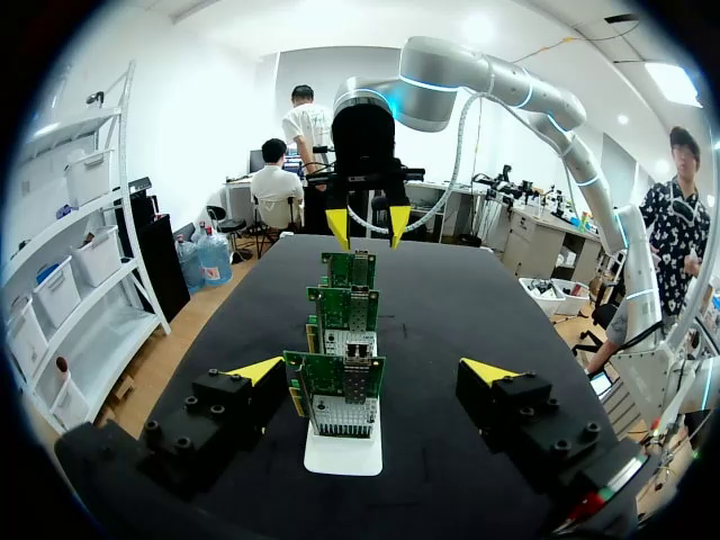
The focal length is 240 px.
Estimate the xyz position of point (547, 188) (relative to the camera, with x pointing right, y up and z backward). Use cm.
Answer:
(248.8, 122.7, -249.2)

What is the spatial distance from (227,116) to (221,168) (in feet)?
2.215

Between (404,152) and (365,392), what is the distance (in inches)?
117.66

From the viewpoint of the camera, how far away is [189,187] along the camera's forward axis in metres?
1.726

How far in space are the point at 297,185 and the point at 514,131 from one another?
2.803 m

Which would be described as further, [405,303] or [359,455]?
[405,303]

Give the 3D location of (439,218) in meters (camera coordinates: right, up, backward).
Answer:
(0.833, 0.690, -2.754)

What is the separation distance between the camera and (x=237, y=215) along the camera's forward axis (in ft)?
8.385

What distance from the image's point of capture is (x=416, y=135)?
99.67 inches

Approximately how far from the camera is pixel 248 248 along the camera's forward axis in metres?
2.409

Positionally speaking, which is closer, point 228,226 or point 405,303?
point 405,303

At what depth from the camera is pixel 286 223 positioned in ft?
6.860

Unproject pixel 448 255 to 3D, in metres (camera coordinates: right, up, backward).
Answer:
(0.226, 0.057, -0.667)

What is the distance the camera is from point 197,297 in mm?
1542

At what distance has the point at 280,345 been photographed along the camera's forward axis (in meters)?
0.329

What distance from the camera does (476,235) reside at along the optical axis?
2622 millimetres

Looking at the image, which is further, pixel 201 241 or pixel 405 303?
pixel 201 241

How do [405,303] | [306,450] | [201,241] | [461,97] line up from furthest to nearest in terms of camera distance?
[461,97] → [201,241] → [405,303] → [306,450]

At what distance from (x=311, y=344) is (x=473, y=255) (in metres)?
0.596

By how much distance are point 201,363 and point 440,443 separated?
1.112ft

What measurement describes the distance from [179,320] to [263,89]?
3.034 meters

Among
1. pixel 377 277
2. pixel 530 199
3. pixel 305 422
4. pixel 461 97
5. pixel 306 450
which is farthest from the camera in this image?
pixel 461 97

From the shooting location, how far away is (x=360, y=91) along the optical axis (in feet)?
0.918
